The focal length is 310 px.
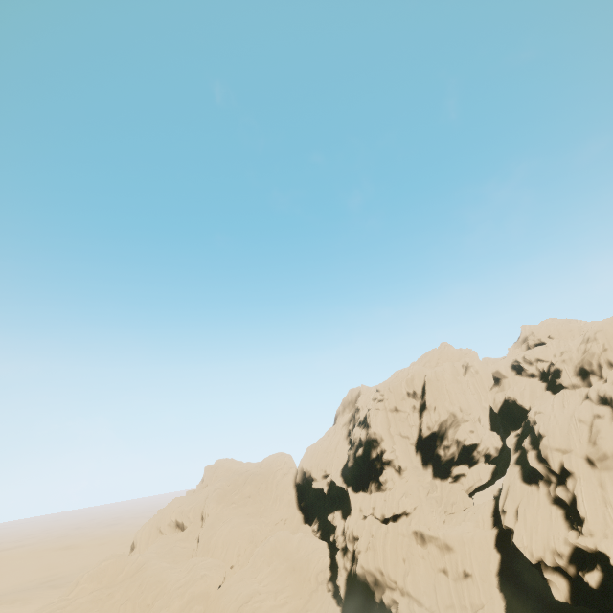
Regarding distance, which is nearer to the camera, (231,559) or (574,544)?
(574,544)

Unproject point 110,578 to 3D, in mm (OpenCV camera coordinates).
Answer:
(-31753, 44175, 49688)

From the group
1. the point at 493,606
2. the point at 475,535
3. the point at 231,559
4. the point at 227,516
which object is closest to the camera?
the point at 493,606

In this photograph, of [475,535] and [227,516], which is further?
[227,516]

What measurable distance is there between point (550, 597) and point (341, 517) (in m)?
29.7

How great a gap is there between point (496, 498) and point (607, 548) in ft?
64.5

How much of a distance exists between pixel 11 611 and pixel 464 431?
99.1 m

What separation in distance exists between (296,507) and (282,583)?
67.9 ft

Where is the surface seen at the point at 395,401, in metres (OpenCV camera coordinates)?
(14.90, 16.02, 51.53)

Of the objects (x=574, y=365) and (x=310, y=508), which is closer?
(x=574, y=365)

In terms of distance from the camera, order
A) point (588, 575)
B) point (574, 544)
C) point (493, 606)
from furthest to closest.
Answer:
point (493, 606) > point (574, 544) > point (588, 575)

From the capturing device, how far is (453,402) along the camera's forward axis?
166 ft

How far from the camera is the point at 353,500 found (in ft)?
169

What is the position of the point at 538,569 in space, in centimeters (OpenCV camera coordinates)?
(2522, 2855, 3328)

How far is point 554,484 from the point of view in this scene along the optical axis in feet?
123

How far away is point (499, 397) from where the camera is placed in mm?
59062

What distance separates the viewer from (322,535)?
59.5 m

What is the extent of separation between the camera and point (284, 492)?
2758 inches

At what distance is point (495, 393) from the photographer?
200 ft

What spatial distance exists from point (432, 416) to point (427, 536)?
16205 mm

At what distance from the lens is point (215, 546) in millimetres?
57094

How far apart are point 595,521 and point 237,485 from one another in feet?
211

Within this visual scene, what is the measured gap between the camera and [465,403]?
5247cm
